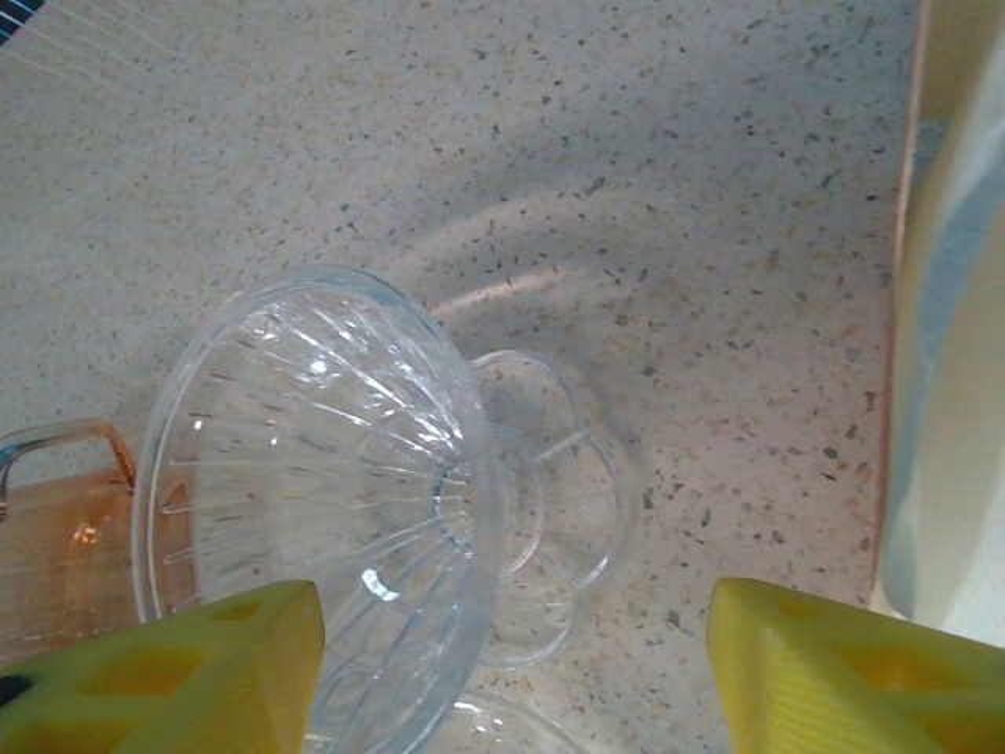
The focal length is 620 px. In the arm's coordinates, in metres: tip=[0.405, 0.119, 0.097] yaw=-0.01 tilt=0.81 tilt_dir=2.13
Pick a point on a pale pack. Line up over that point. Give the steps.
Pale pack: at (950, 347)
Where the gripper would land: (670, 562)
Error right in the picture ~ 0.068 m
Error up in the picture ~ 0.051 m
Picture right, in the arm's axes = (cos(yaw), sin(yaw)) = (cos(-0.01), sin(-0.01)) = (1.000, -0.010)
Picture up, in the arm's axes = (-sin(yaw), cos(yaw)) = (0.010, 1.000)
Move = error right * picture right + error up * picture up = 0.068 * (1.000, -0.010) + 0.051 * (0.010, 1.000) = (0.069, 0.050) m
Target = tip + move = (0.405, 0.119) + (0.069, 0.050) = (0.474, 0.169) m
Distance to move = sqrt(0.069**2 + 0.050**2) = 0.085 m
Already lined up (within 0.02 m)? 0.085 >= 0.02, so no
